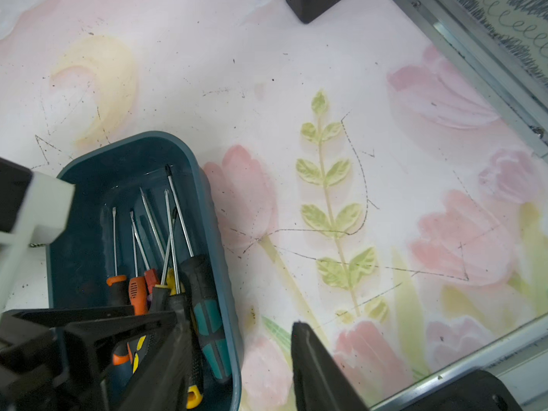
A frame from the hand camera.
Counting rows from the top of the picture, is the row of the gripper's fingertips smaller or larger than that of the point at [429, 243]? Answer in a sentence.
The row number is larger for the gripper's fingertips.
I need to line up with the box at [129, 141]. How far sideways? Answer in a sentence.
The lateral shift required before the jaws line up with the box at [129, 141] is 4.2 in left.
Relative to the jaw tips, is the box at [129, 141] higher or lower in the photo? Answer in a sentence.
In the photo, the box at [129, 141] appears higher than the jaw tips.
